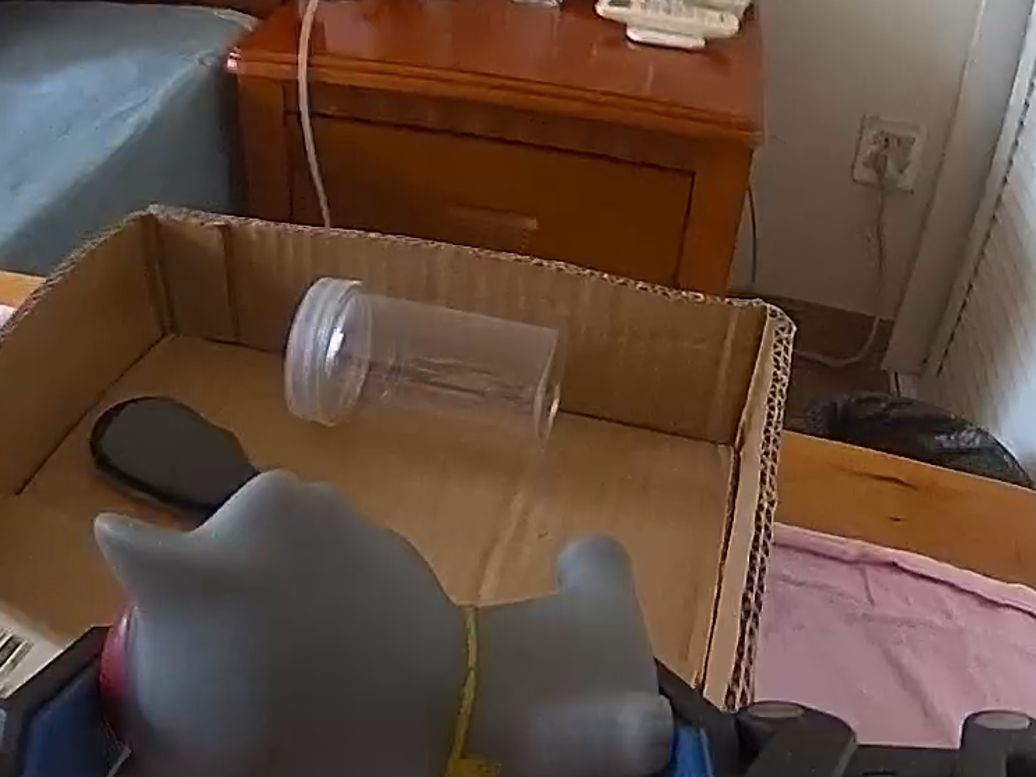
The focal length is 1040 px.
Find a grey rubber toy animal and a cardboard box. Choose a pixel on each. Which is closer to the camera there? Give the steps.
Grey rubber toy animal: pixel (298, 692), depth ≈ 11.0 cm
Cardboard box: pixel (181, 304), depth ≈ 42.2 cm
Depths: 11.0 < 42.2
Closer to the camera: grey rubber toy animal
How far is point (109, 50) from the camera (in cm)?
95.9
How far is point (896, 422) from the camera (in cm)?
87.9
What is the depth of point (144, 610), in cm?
11.1
